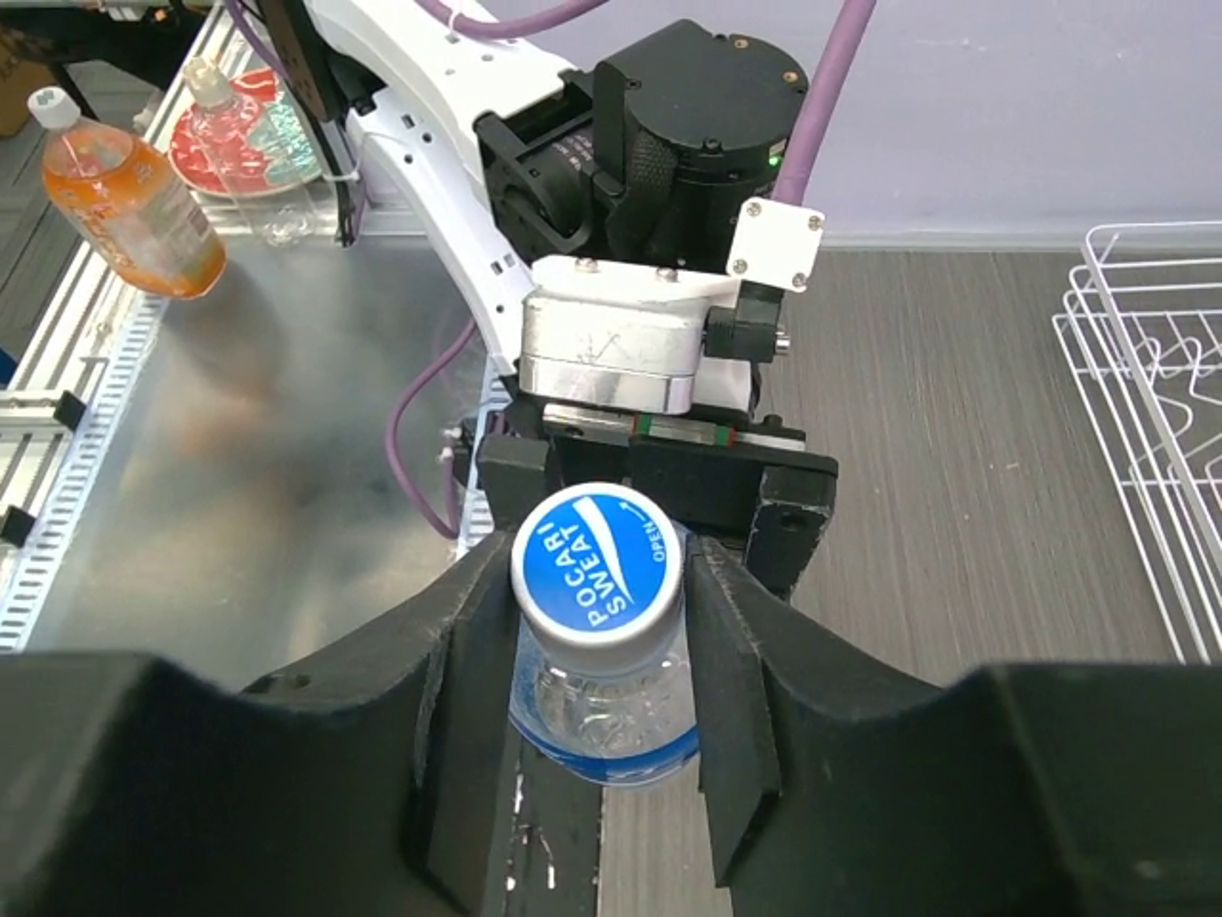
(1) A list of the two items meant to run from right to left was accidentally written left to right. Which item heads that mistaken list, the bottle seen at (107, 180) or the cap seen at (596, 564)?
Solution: The bottle.
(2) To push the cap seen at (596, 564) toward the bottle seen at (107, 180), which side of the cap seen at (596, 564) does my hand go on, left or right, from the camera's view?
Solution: Right.
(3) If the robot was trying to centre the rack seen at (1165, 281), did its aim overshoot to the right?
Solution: No.
